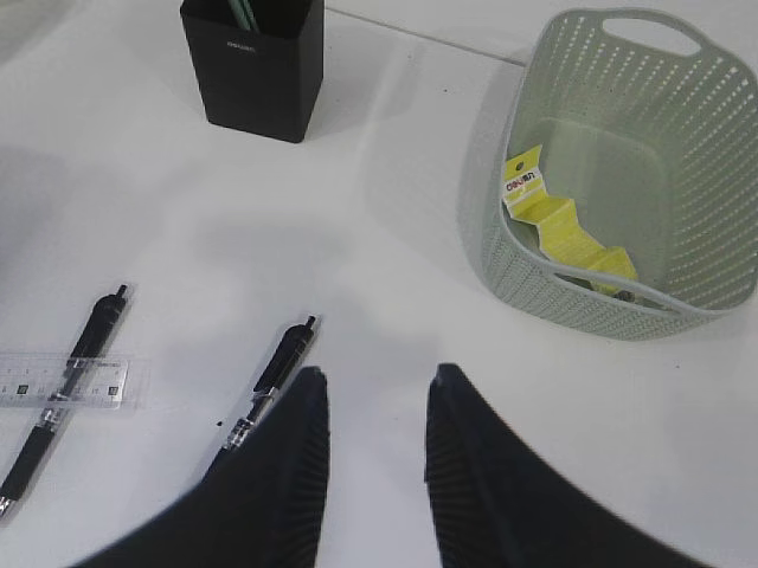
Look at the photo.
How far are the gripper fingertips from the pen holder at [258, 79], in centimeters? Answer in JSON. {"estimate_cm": 31.2}
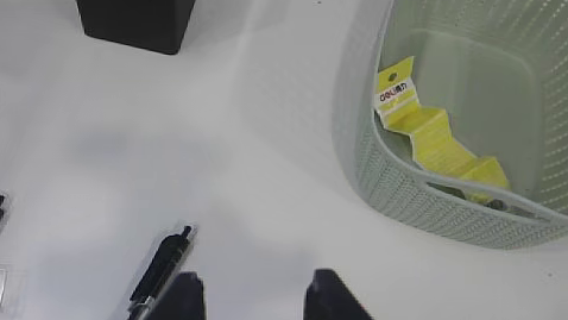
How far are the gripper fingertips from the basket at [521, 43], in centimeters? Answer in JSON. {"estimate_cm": 41.8}
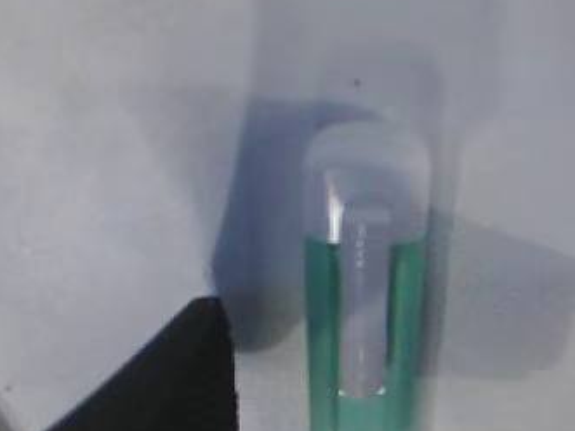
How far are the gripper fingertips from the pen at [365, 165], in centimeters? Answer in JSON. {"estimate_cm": 3.0}
